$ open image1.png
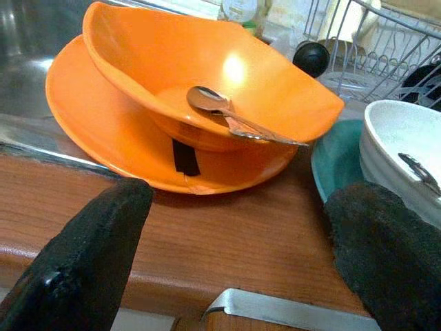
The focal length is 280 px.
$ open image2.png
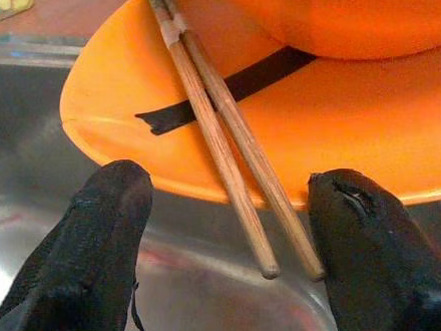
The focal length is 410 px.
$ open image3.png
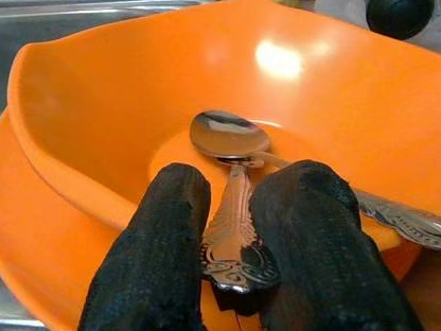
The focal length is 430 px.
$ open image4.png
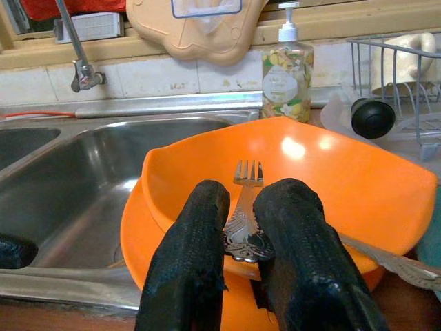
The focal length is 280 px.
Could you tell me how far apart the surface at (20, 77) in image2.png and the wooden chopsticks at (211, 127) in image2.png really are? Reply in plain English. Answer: Straight-line distance, the surface at (20, 77) in image2.png to the wooden chopsticks at (211, 127) in image2.png: 0.170 metres.
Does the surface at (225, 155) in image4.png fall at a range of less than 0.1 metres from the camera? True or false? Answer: false
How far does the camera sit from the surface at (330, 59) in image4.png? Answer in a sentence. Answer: The surface at (330, 59) in image4.png is at a depth of 0.512 metres.
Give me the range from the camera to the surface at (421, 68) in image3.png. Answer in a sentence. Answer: The range from the camera to the surface at (421, 68) in image3.png is 0.200 metres.
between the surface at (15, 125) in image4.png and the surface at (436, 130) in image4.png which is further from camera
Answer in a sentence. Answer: Looking at the surface at (15, 125) in image4.png and the surface at (436, 130) in image4.png, the one further back is the surface at (15, 125) in image4.png.
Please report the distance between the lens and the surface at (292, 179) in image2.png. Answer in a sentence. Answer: From the lens, the surface at (292, 179) in image2.png is about 0.120 metres away.
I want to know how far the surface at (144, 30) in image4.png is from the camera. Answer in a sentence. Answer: Looking through the camera, the surface at (144, 30) in image4.png is about 0.552 metres away.
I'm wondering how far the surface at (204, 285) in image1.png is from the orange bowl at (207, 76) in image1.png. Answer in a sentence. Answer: A straight line from the orange bowl at (207, 76) in image1.png to the surface at (204, 285) in image1.png would be 0.198 metres long.
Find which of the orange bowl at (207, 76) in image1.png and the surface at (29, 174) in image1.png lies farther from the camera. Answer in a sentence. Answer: Depth comparison of the orange bowl at (207, 76) in image1.png and the surface at (29, 174) in image1.png: the farther is the orange bowl at (207, 76) in image1.png.
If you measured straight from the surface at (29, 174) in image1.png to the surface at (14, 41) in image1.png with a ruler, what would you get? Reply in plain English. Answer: Straight-line distance, the surface at (29, 174) in image1.png to the surface at (14, 41) in image1.png: 0.446 metres.
